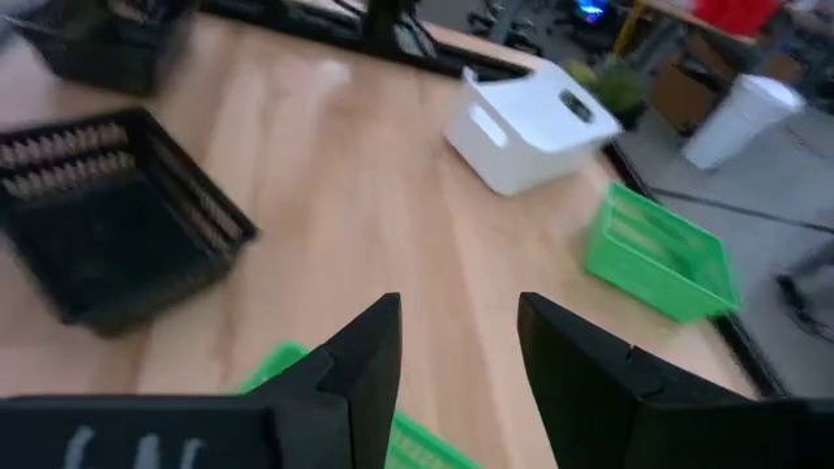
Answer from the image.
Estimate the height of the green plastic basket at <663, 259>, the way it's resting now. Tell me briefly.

Its top is 2.0 inches up.

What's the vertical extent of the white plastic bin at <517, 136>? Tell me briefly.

It stands 3.3 inches high.

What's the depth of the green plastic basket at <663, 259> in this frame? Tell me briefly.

The camera is 19.7 inches from the green plastic basket at <663, 259>.

